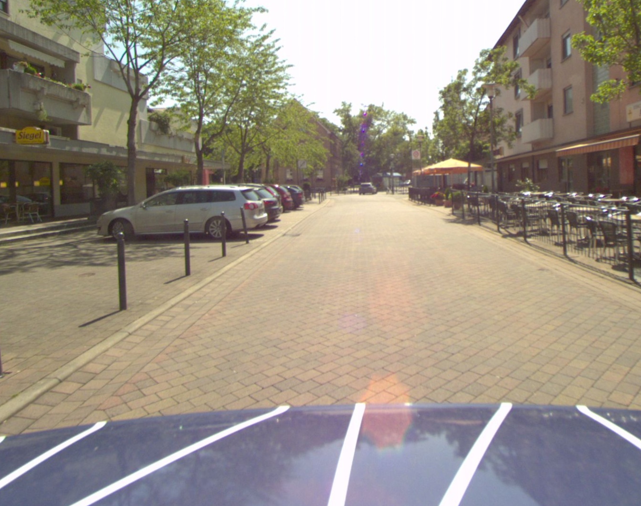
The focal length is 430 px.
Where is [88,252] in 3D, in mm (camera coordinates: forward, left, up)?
(11664, 5745, 117)

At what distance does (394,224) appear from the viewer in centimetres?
1566

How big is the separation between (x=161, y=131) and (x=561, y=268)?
25.9m

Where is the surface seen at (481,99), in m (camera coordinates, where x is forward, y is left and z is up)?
(17.60, -7.16, 6.68)

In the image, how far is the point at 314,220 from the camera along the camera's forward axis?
18547mm

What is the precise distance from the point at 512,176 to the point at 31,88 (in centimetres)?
3049

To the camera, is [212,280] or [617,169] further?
[617,169]

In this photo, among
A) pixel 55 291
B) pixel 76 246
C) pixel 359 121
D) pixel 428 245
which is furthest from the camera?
pixel 359 121

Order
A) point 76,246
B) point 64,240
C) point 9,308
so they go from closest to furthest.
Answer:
point 9,308
point 76,246
point 64,240

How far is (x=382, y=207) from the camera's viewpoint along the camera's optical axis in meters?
25.4

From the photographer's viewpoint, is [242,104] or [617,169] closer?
[617,169]

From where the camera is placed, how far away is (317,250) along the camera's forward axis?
10709 millimetres

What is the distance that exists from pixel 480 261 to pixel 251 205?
642 centimetres

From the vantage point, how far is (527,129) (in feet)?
81.7

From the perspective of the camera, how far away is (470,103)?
18243mm

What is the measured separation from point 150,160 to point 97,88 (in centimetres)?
424

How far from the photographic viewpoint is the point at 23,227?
15941mm

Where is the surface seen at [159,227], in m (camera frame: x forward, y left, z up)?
(12.27, 4.27, 0.76)

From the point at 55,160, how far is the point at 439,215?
16.7 m

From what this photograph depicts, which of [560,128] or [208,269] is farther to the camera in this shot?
[560,128]

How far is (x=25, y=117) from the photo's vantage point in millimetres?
16079

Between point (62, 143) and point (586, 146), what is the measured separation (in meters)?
20.2

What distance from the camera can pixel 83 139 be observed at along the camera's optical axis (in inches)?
820
